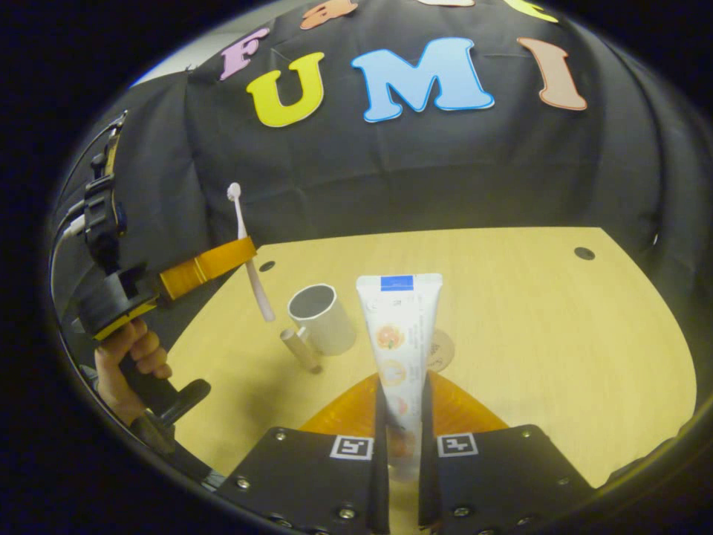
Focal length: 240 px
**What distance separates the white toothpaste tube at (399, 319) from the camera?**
99 mm

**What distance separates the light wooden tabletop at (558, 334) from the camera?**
244 mm

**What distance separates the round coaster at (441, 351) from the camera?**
299 mm

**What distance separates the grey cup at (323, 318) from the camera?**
301 mm

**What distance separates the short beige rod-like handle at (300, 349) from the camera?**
281 mm

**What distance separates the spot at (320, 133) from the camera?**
654 mm

